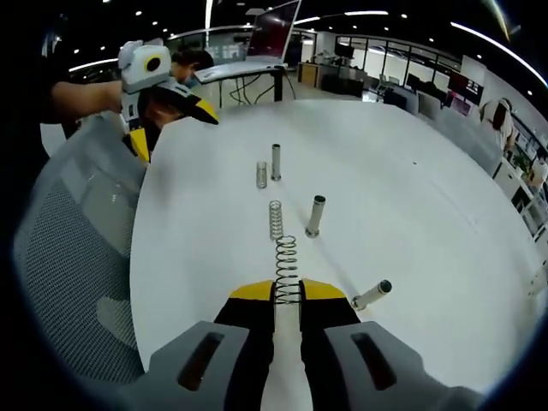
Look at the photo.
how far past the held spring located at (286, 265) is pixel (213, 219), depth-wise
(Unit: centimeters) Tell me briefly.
Just about 4.0 cm.

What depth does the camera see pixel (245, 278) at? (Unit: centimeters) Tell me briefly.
Close to 17.3 cm.

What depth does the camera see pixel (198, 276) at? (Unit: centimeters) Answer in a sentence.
Pixel (198, 276) sits about 17.1 cm away.

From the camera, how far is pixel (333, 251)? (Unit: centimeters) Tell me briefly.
About 19.8 cm from the camera.

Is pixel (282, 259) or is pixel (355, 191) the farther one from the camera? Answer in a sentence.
I'd go with pixel (355, 191).

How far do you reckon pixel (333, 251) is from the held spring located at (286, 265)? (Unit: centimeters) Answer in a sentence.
It's about 5.7 cm.

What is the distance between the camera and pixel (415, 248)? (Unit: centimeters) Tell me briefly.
Around 19.4 cm.

